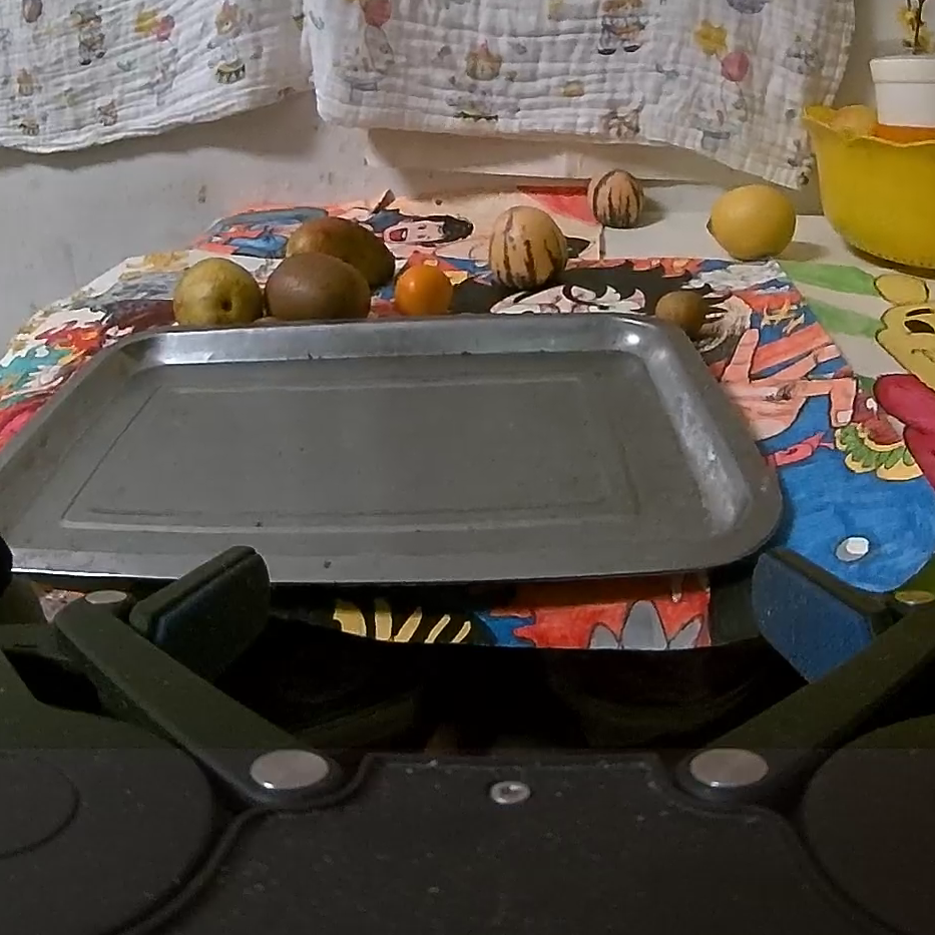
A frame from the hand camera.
Looking through the camera, which side of the striped tan fruit seen at (527, 241) does the yellow fruit seen at (755, 217) sit on, left or right?
right
Consider two statements: the striped tan fruit seen at (527, 241) is to the right of the yellow fruit seen at (755, 217), and the striped tan fruit seen at (527, 241) is to the left of the yellow fruit seen at (755, 217). Which statement fails, the first claim or the second claim?
the first claim
Is the yellow bowl seen at (933, 204) closer to the image's right edge than to its left edge?
yes
Viewed in portrait after a clockwise quarter-turn, does the yellow bowl seen at (933, 204) lie toward the top or bottom?
bottom
